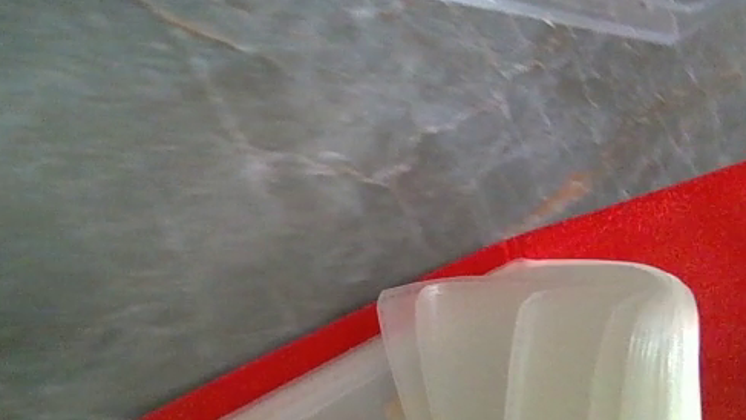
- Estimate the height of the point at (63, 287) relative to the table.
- about 0.0 centimeters
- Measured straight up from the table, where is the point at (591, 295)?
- about 2.2 centimeters
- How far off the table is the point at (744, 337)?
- about 3.2 centimeters
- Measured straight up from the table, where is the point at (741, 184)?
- about 3.2 centimeters
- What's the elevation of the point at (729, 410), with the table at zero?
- about 3.1 centimeters
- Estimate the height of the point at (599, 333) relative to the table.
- about 2.5 centimeters
